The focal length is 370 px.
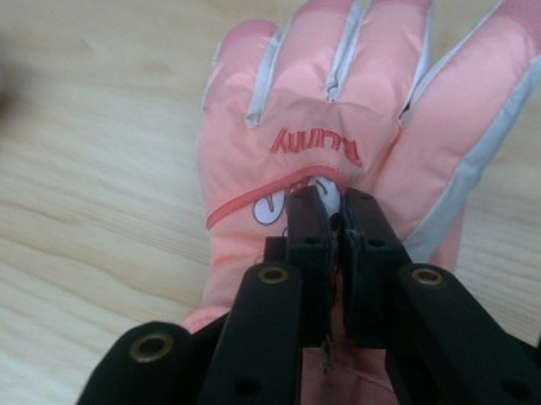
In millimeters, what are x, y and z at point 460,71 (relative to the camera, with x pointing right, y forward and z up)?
(65, 121, 45)

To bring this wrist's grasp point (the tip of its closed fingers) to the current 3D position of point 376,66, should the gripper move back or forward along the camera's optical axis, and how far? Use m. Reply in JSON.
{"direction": "forward", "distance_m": 0.022}

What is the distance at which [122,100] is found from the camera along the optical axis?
199mm

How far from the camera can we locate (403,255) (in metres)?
0.076

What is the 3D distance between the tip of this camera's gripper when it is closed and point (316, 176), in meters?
0.016

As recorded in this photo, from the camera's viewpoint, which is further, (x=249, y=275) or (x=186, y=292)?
(x=186, y=292)

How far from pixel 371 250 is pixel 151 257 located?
0.384 feet

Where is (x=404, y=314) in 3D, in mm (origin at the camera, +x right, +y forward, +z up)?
(25, 66, -21)

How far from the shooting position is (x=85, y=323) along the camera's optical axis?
0.157 metres

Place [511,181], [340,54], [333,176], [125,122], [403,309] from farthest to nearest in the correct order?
[125,122], [511,181], [340,54], [333,176], [403,309]

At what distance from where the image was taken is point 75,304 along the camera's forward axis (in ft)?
0.524

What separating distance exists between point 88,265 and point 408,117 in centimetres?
14.6

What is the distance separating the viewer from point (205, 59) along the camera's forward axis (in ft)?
0.683

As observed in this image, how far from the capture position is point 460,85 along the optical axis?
4.68 inches

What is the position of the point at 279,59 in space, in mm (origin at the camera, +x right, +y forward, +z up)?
(4, 151, 59)

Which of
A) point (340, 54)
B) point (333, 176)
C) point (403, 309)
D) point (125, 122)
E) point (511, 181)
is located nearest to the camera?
point (403, 309)

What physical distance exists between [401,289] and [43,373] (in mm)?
150

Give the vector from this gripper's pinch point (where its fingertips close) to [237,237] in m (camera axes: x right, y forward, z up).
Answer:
(-0.026, 0.013, -0.005)

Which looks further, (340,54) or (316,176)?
(340,54)

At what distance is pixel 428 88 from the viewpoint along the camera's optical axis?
0.408 feet

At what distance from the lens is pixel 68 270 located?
0.165 metres

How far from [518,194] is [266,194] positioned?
0.424ft

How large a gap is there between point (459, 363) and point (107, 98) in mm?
204

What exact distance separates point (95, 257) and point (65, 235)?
0.062 feet

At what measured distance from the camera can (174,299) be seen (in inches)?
6.22

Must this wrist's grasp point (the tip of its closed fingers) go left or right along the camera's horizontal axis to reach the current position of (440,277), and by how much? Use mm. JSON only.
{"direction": "right", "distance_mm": 18}

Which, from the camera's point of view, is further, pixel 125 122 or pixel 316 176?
pixel 125 122
